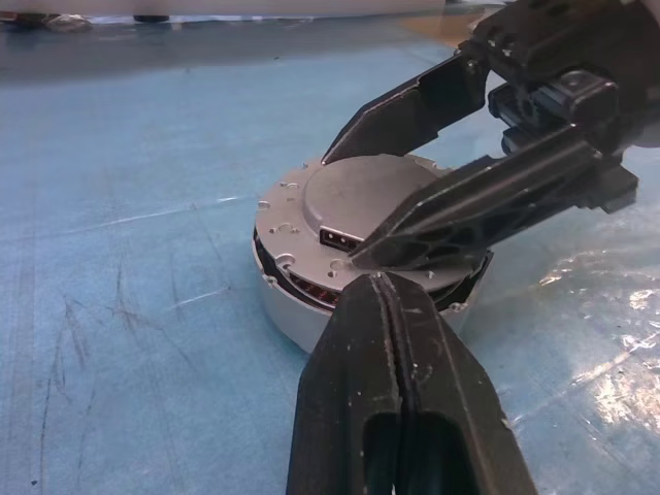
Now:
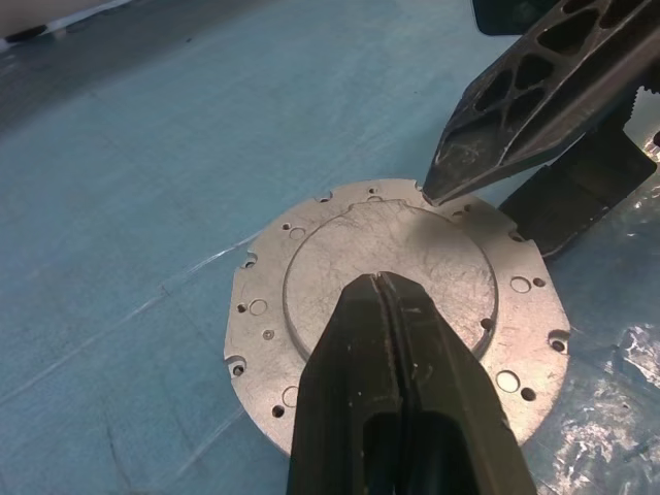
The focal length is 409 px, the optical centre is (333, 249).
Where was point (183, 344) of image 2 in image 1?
[194, 240]
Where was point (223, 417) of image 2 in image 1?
[206, 289]
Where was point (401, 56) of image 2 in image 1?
hidden
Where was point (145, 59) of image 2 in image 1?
[236, 60]
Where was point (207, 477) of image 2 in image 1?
[180, 319]
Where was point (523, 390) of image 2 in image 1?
hidden
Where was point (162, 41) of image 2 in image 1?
[254, 53]
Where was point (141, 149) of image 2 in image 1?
[210, 116]
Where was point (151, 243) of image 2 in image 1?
[194, 175]
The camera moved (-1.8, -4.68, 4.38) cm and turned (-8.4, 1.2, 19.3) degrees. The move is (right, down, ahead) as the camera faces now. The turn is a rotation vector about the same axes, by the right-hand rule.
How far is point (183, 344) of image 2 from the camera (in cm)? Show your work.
In image 1: (194, 240)
Lens distortion: small
Corrected for the turn = (194, 240) rotated by (8.4, -1.2, -19.3) degrees = (179, 229)
Disparity in y = 229 − 344 = -115 px
Pixels from centre = 229 − 249 = -20 px
Depth = (focal length × move down − pixels from centre × move ahead) / disparity = (409 × (-4.68) − (-20) × 4.38) / (-115) = (-1914.12 − (-87.6)) / (-115) = -1826.52 / (-115) = 15.9 cm
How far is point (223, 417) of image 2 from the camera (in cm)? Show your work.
In image 1: (206, 289)
Lens distortion: small
Corrected for the turn = (206, 289) rotated by (8.4, -1.2, -19.3) degrees = (208, 271)
Disparity in y = 271 − 417 = -146 px
Pixels from centre = 271 − 249 = 22 px
Depth = (focal length × move down − pixels from centre × move ahead) / disparity = (409 × (-4.68) − 22 × 4.38) / (-146) = (-1914.12 − 96.36) / (-146) = -2010.48 / (-146) = 13.8 cm
